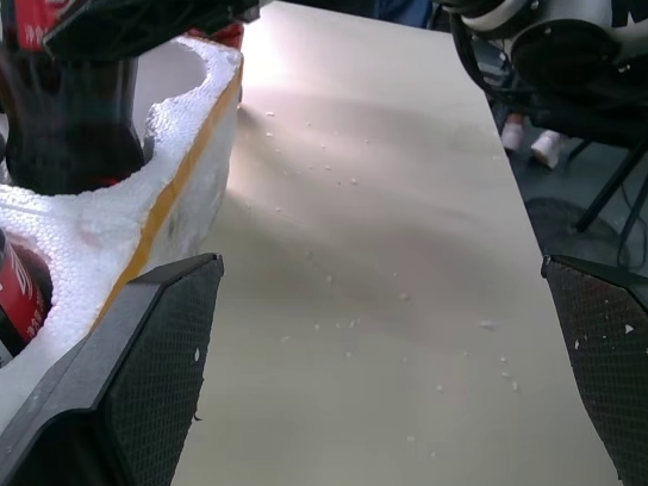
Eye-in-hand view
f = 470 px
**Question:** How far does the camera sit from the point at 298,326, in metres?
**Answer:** 0.255 m.

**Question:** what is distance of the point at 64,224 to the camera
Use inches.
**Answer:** 6.1 in.

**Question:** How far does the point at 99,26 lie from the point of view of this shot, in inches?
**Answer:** 6.3 in.

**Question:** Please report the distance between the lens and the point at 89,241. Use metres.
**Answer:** 0.152 m.

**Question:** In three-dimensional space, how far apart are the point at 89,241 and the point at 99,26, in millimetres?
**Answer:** 74 mm.

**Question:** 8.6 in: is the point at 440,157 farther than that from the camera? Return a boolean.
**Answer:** True

